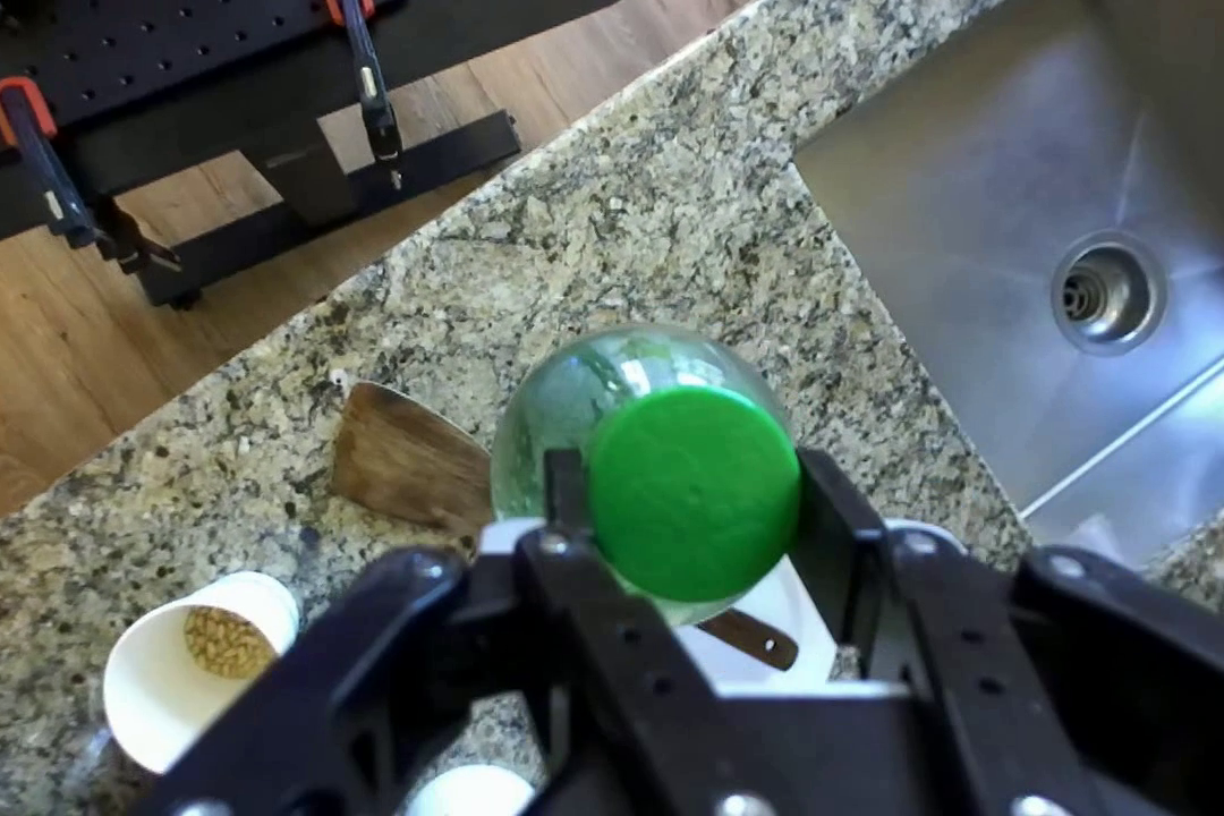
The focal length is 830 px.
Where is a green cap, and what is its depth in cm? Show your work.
Pixel: (689, 457)
Edge pixels: (693, 387), (693, 601)
Size in the image = 601 - 387 = 214 px
Physical size ≈ 4.1 cm
Distance from the camera = focal length × physical size / size in the image = 830 × 4.1 / 214 = 15.9 cm
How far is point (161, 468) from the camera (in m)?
0.508
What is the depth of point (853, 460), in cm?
56.0
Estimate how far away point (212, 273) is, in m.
1.285
